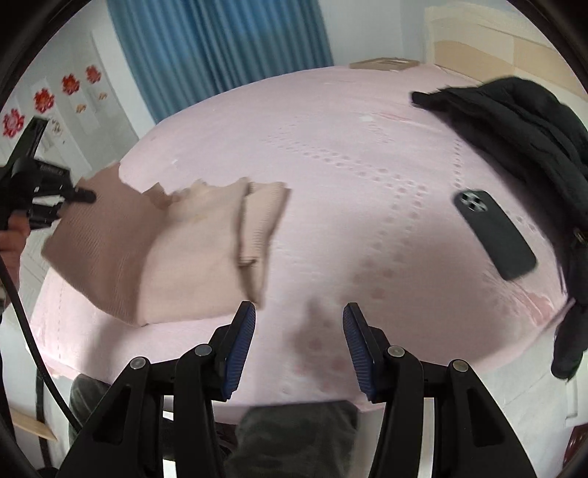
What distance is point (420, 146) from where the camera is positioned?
1.182ft

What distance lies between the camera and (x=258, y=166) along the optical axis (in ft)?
1.346

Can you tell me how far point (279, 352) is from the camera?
0.647ft

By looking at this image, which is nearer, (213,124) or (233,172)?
(233,172)

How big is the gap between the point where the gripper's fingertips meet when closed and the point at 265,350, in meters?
0.097

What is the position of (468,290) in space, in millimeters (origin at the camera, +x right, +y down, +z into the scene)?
(180, 42, 187)

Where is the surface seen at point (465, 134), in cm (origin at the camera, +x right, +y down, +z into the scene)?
(36.2, -25.1, 33.8)

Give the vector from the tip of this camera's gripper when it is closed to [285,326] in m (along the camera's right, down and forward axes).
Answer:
(-0.013, 0.037, 0.083)

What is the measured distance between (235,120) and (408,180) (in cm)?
62.4

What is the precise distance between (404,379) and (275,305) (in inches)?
7.01

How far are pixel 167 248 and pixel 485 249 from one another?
421 mm

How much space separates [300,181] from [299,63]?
200.2 centimetres

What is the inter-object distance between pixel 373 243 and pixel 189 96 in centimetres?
237.6

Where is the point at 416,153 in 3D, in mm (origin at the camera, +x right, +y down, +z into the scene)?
(216, -176, 345)

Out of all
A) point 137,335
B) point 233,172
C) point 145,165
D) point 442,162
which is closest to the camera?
point 137,335

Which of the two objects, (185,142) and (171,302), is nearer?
(171,302)

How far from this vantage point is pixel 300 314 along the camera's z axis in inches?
8.50

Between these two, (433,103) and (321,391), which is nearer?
(321,391)

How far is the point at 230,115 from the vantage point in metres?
0.727

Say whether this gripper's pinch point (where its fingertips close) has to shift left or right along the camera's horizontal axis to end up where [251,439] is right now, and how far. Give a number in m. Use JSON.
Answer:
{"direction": "left", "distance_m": 0.041}

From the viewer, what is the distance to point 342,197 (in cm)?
30.8

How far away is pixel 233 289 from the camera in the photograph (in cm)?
23.8

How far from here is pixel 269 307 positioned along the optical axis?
0.228 metres

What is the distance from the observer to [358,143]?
39.8cm

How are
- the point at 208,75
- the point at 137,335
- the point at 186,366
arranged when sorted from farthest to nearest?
the point at 208,75 → the point at 137,335 → the point at 186,366

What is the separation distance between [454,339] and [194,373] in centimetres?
21.2

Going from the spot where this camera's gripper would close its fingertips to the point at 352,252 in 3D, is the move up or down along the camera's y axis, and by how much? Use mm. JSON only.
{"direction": "up", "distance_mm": 34}
